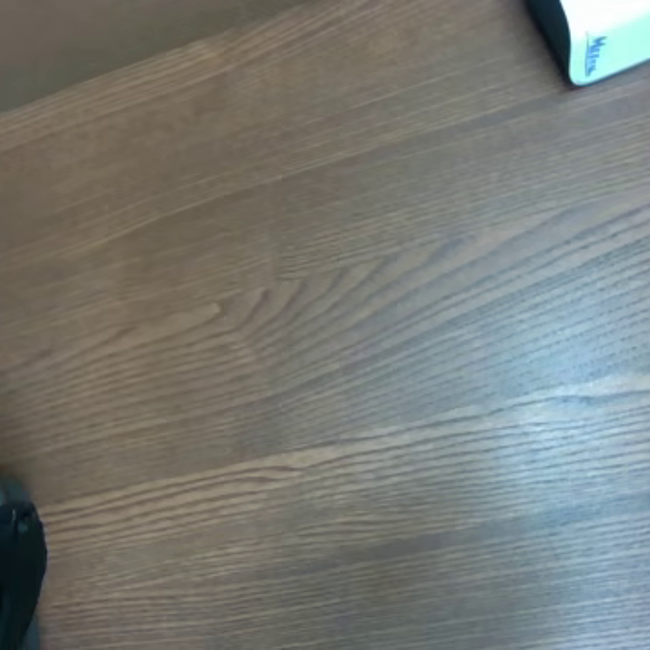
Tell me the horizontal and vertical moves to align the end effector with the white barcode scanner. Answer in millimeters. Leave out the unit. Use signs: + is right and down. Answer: [176, -76]
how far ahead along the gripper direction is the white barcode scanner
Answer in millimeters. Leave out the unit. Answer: 366
